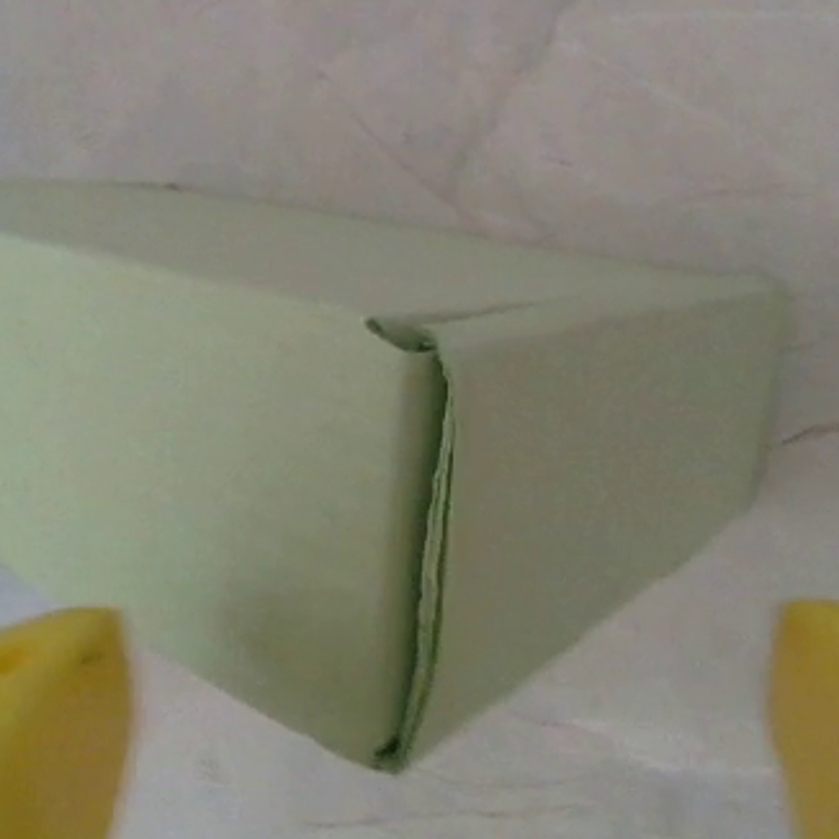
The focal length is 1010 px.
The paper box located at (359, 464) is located 21 millimetres from the end effector's fingertips.
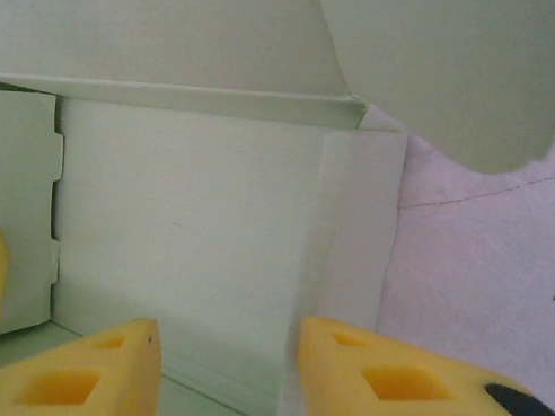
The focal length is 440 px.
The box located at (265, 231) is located 50 millimetres from the end effector's fingertips.
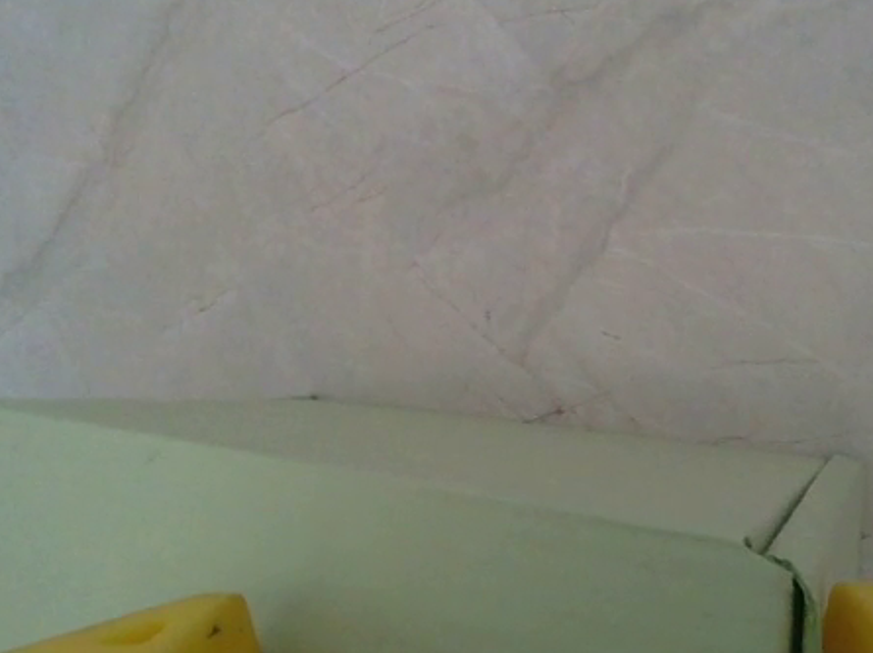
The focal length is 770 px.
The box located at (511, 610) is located 10 millimetres from the end effector's fingertips.
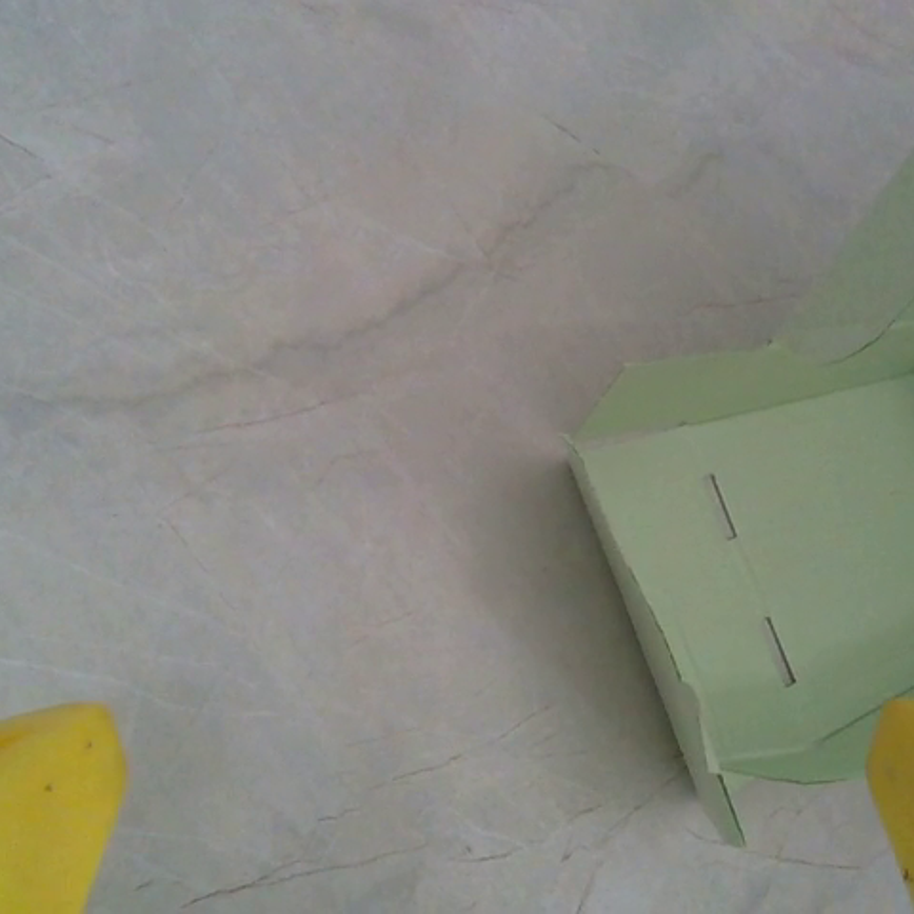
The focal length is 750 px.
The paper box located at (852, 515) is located 199 millimetres from the end effector's fingertips.
